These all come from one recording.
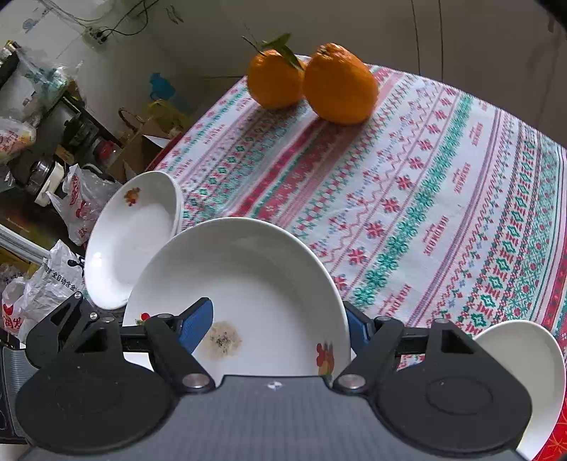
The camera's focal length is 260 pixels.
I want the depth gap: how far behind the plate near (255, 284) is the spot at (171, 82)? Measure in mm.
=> 1287
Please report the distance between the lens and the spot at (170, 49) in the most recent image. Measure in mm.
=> 1289
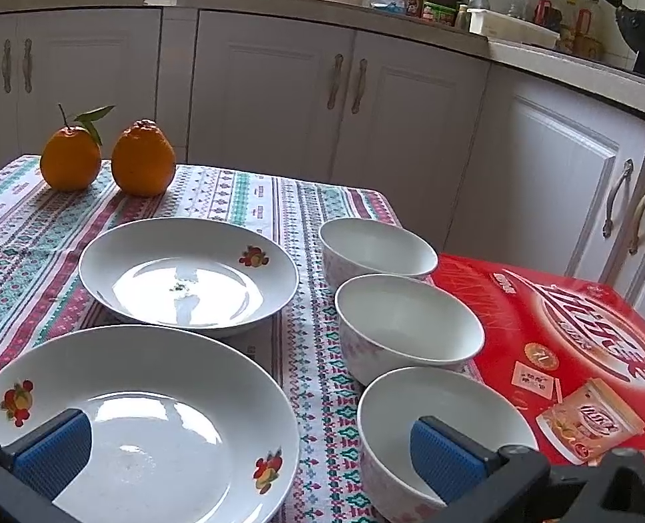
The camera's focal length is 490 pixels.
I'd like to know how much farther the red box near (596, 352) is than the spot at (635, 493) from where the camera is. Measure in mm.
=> 412
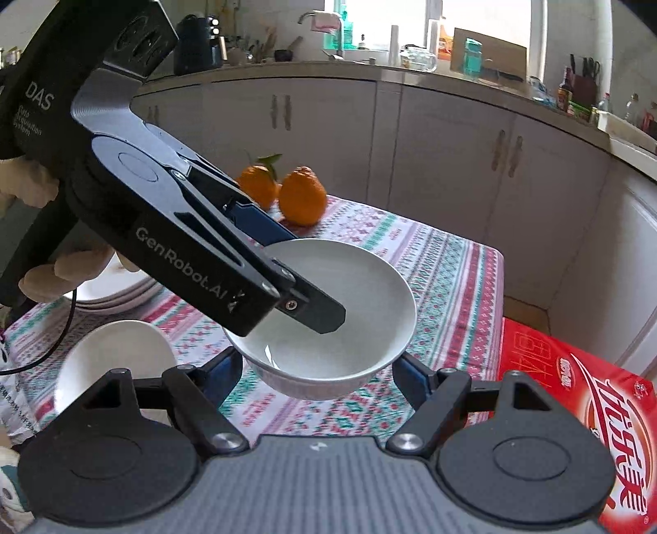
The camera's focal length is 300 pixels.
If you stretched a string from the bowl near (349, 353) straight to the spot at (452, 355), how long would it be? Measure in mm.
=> 185
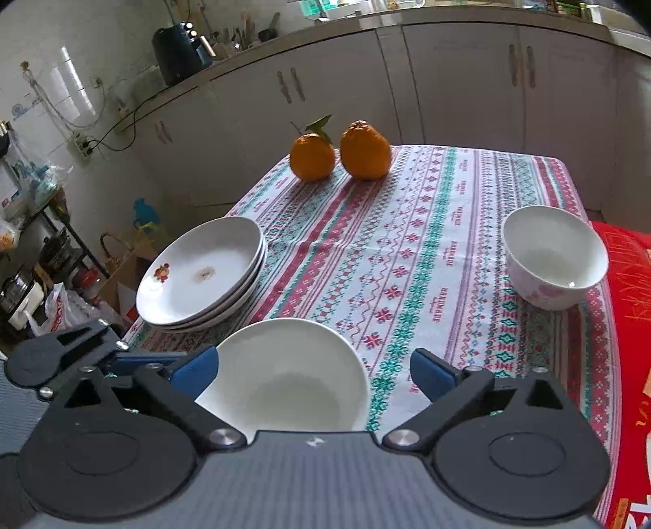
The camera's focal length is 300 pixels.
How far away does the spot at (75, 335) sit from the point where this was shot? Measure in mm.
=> 150
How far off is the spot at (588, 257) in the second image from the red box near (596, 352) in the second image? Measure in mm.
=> 401
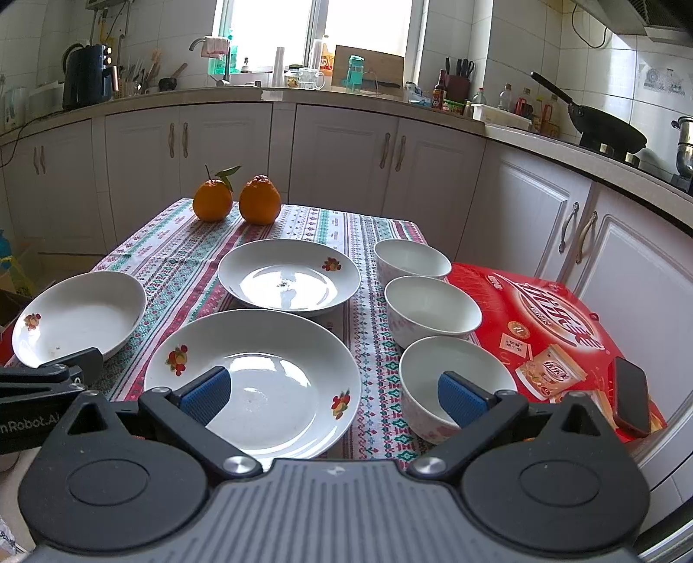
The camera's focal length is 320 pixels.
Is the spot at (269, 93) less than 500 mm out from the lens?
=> no
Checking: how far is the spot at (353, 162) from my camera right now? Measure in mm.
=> 1158
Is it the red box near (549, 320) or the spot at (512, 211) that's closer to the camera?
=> red box near (549, 320)
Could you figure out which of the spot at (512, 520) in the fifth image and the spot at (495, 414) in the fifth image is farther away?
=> spot at (495, 414) in the fifth image
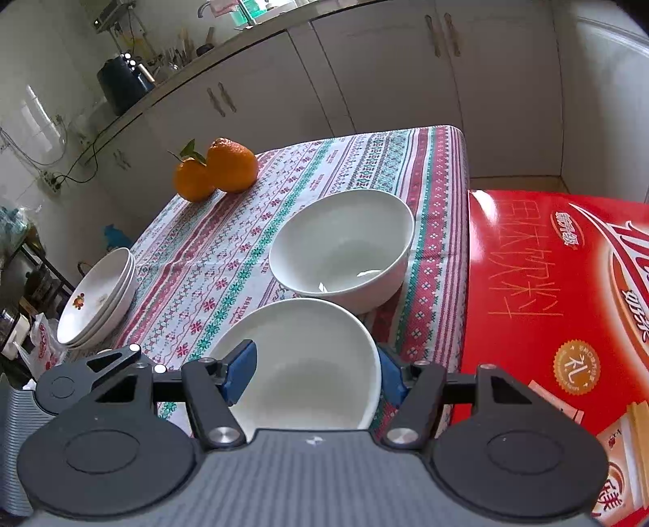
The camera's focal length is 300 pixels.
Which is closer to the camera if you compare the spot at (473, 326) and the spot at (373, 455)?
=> spot at (373, 455)
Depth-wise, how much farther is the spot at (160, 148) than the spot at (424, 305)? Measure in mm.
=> 1058
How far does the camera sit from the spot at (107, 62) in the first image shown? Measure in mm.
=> 1093
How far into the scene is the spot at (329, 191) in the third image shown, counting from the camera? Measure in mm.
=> 1183
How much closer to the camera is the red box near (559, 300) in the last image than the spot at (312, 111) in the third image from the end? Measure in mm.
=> 875
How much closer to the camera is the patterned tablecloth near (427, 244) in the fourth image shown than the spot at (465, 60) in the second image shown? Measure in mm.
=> 873
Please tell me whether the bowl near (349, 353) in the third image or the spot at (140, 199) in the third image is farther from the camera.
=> bowl near (349, 353) in the third image
